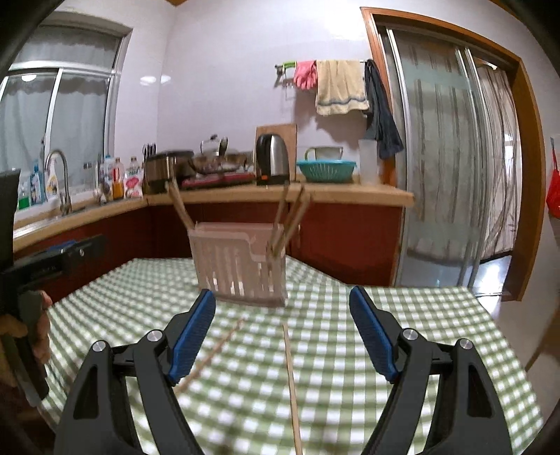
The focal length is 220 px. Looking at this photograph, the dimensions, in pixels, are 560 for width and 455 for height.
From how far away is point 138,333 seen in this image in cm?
29.3

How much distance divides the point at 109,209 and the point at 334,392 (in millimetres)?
982

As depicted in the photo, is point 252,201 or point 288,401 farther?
point 252,201

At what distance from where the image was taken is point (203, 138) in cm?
135.2

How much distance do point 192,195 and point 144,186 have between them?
57.9 cm

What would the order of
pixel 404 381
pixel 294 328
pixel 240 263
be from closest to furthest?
pixel 404 381, pixel 294 328, pixel 240 263

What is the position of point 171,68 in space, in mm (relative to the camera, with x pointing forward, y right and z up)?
(1263, -966, 1471)

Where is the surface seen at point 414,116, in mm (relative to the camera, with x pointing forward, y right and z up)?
(1123, 936, 839)

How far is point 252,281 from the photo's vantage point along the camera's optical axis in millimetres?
378

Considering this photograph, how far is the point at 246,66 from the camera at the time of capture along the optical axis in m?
1.114

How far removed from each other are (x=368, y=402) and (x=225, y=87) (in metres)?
1.677

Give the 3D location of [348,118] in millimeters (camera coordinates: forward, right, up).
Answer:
(1054, 380, 673)

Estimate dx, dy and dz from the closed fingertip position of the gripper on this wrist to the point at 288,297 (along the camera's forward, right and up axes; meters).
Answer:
(0.299, 0.013, -0.090)

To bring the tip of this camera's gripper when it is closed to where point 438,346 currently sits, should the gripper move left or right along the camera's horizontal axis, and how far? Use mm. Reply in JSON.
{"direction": "right", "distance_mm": 67}

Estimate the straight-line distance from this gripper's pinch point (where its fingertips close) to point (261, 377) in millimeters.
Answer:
186

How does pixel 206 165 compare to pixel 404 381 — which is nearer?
pixel 404 381

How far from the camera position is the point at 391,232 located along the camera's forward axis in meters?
0.638

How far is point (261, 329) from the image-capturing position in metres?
0.336

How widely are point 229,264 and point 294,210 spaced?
0.530 feet

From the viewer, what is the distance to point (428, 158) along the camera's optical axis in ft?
3.870

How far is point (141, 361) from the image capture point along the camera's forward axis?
5.6cm

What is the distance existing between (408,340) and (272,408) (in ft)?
0.686

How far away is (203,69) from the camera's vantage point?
119.9 centimetres

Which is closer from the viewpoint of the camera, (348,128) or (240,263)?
(240,263)

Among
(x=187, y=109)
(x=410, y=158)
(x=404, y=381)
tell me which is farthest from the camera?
(x=187, y=109)

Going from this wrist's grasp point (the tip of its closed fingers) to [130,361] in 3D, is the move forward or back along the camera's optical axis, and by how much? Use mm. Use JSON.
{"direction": "back", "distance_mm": 69}

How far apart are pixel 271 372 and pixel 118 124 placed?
5.811ft
